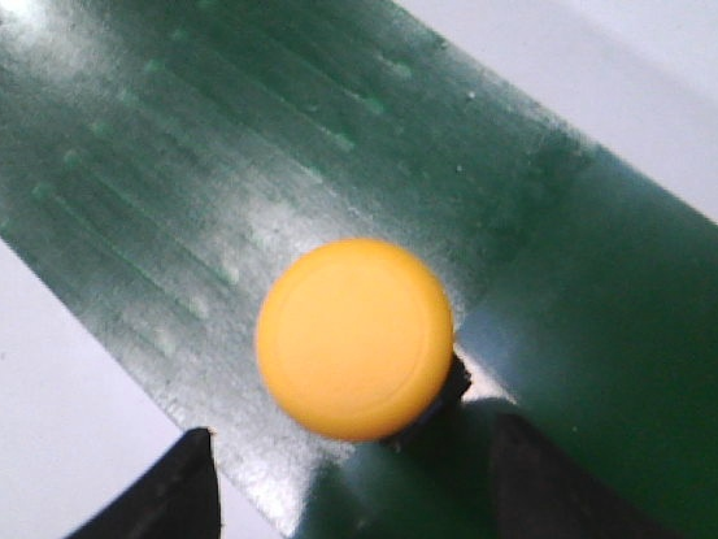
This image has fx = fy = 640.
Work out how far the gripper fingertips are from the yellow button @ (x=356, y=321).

28 mm

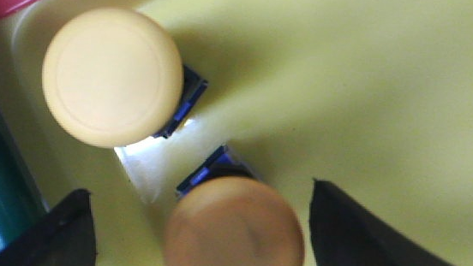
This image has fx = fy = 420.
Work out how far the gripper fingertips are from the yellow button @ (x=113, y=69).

48 mm

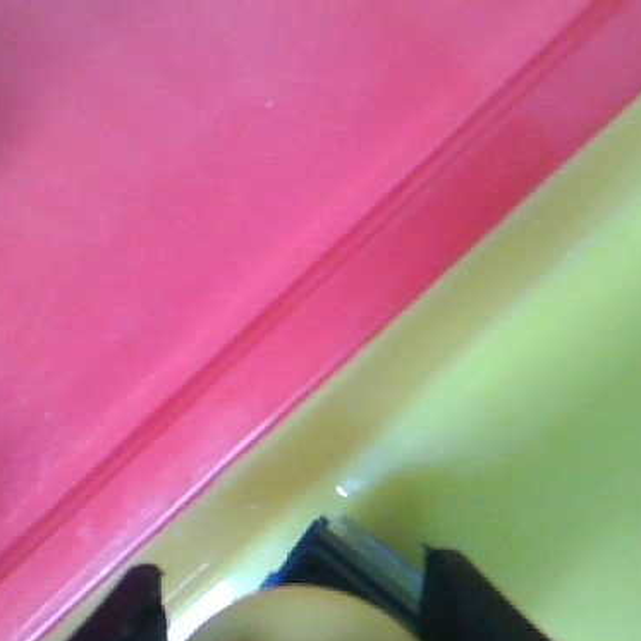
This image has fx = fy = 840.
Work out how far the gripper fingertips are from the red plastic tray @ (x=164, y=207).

110 mm

